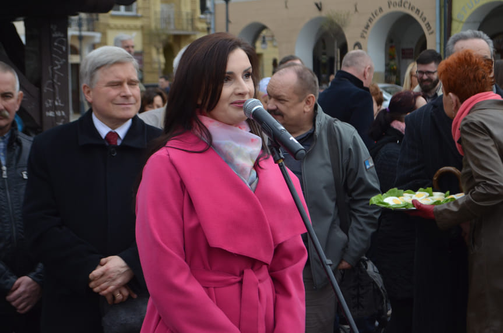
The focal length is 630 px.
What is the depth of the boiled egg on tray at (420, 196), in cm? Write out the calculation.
Opposite edges: (413, 195), (428, 195)
Actual size parallel to the image plane ≈ 8.8 cm
Size in the image = 428 - 413 = 15 px
Distance from the camera = focal length × actual size / size in the image = 630 × 8.8 / 15 = 369.6 cm
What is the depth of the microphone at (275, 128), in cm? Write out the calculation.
Opposite edges: (246, 101), (301, 159)
Actual size parallel to the image plane ≈ 26.6 cm
Size in the image = √((301 - 246)² + (159 - 101)²) = 80 px
Distance from the camera = focal length × actual size / size in the image = 630 × 26.6 / 80 = 209.5 cm
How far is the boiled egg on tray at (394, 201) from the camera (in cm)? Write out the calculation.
Opposite edges: (383, 201), (402, 201)
Actual size parallel to the image plane ≈ 10.9 cm
Size in the image = 402 - 383 = 19 px
Distance from the camera = focal length × actual size / size in the image = 630 × 10.9 / 19 = 361.4 cm
